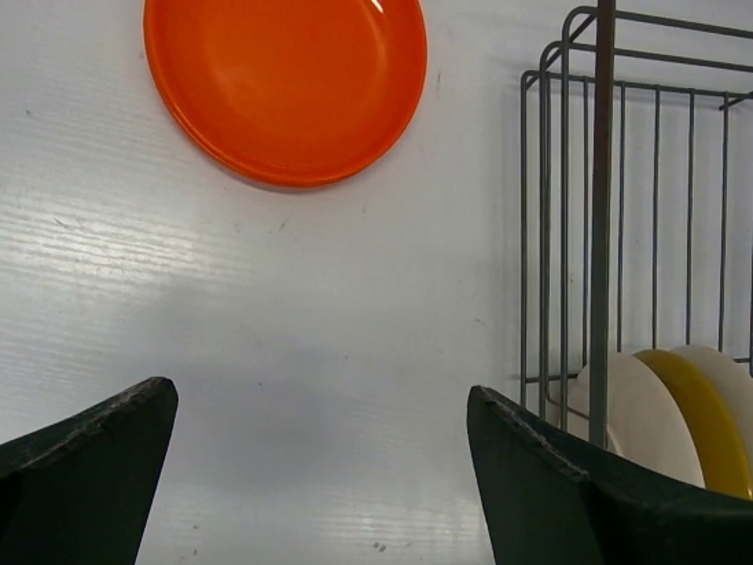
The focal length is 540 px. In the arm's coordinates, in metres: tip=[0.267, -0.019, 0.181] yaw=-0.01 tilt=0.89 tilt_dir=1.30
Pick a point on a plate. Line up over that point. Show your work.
Plate: pixel (285, 83)
Spot straight below the gripper: (239, 354)
Error right in the image ≈ 0.022 m
Error up in the image ≈ 0.152 m
Image right, in the arm's axes = (cos(yaw), sin(yaw)) = (cos(-0.01), sin(-0.01)) = (1.000, -0.010)
Image up, in the arm's axes = (-sin(yaw), cos(yaw)) = (0.010, 1.000)
Move = error right × image right + error up × image up = 0.022 × (1.000, -0.010) + 0.152 × (0.010, 1.000) = (0.024, 0.152) m
Target = tip + move = (0.267, -0.019) + (0.024, 0.152) = (0.291, 0.133) m
Distance to move = √(0.024² + 0.152²) = 0.154 m
Lined up already (within 0.02 m)? 0.154 ≥ 0.02, so no
